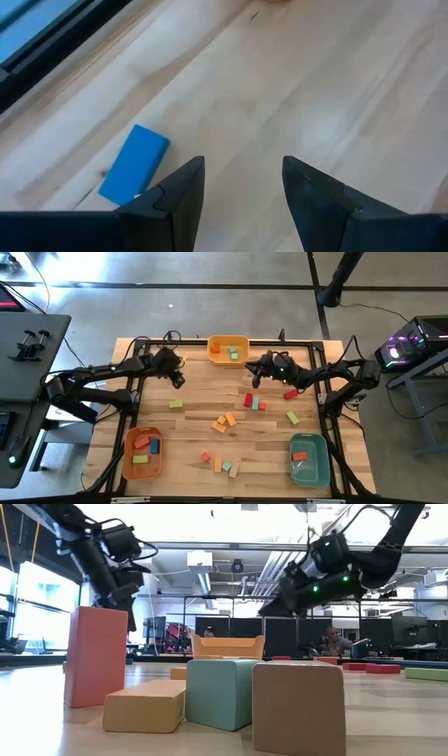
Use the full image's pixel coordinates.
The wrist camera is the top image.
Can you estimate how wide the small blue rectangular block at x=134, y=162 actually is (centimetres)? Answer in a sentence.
The small blue rectangular block at x=134, y=162 is roughly 3.1 cm across.
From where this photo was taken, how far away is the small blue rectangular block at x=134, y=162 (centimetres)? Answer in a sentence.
The camera is separated from the small blue rectangular block at x=134, y=162 by 17.7 cm.
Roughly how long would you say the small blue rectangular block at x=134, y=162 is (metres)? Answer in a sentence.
Lengthwise, the small blue rectangular block at x=134, y=162 comes in at around 0.061 m.
